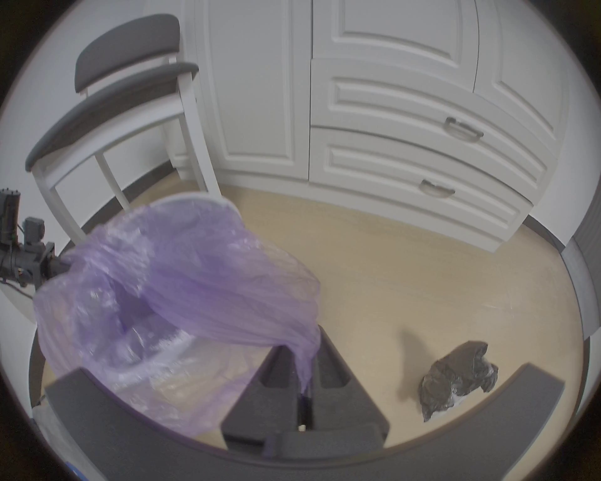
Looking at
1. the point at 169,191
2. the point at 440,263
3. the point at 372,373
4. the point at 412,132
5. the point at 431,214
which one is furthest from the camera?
the point at 169,191

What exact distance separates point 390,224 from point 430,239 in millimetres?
152

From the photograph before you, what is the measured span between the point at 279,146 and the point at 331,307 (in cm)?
48.7

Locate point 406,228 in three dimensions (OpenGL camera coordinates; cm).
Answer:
(35.8, 4.2, -48.9)

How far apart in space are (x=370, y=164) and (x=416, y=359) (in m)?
0.489

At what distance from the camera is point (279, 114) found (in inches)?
15.58

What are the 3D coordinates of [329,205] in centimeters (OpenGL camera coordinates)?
(10.6, 12.8, -57.1)

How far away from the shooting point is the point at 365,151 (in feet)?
1.290

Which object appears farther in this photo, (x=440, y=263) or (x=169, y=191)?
(x=169, y=191)

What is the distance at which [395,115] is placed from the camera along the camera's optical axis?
0.294 metres

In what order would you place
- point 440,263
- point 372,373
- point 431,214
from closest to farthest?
point 372,373, point 440,263, point 431,214

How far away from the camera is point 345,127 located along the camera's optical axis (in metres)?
0.365

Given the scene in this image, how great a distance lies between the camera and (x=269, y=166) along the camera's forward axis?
1.771 feet

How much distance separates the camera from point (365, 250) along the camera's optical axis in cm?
43.1

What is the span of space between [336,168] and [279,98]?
266mm

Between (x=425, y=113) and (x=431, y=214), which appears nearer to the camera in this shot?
(x=425, y=113)

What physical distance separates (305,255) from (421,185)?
39.1cm

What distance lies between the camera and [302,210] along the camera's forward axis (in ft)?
1.810

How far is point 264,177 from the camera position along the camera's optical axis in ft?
1.945

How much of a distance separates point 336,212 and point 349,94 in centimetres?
35.5

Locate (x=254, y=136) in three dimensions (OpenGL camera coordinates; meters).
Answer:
(-0.152, 0.349, -0.473)

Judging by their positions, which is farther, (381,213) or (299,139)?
(381,213)

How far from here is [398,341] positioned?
0.875ft
